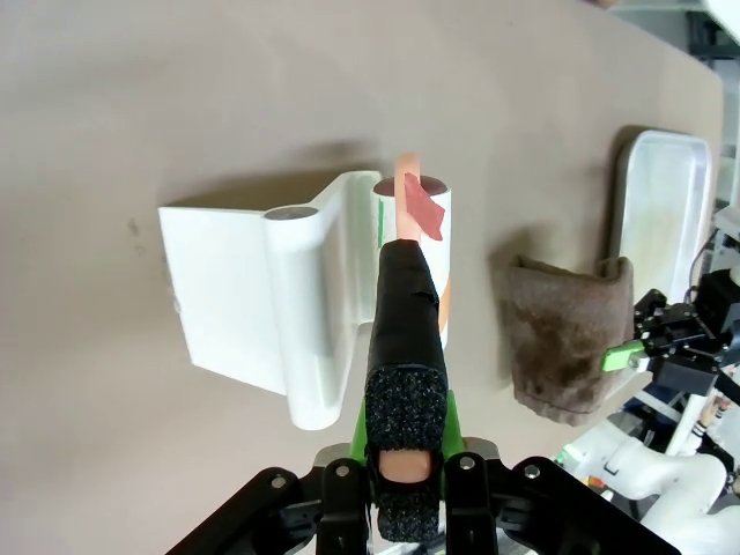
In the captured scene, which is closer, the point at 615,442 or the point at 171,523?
the point at 171,523

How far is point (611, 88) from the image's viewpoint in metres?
0.347

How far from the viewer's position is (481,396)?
413 mm

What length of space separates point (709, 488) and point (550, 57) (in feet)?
2.671

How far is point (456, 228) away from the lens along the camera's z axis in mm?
315

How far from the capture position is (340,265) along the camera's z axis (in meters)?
0.201

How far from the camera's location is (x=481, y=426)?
0.435 meters

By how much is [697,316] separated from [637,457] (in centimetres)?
56.4

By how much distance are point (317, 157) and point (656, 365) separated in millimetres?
287

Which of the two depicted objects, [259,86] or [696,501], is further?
[696,501]

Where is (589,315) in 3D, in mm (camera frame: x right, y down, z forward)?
(153, 11, 277)

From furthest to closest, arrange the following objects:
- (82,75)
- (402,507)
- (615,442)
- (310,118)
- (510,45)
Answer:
1. (615,442)
2. (510,45)
3. (310,118)
4. (82,75)
5. (402,507)

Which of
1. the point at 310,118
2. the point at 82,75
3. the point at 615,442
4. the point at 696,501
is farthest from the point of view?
the point at 615,442

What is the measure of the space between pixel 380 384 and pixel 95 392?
226mm

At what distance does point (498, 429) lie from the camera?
0.458 meters

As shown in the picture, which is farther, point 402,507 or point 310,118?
point 310,118

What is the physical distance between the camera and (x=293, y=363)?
0.185 metres

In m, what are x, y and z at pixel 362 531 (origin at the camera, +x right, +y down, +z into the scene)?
(-0.003, 0.049, 0.080)

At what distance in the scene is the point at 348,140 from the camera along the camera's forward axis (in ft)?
0.813

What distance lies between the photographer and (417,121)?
0.869 feet

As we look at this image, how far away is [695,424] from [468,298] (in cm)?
225.5

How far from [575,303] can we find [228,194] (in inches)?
9.60

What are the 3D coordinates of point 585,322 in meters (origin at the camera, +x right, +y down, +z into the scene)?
(0.152, 0.016, 0.282)
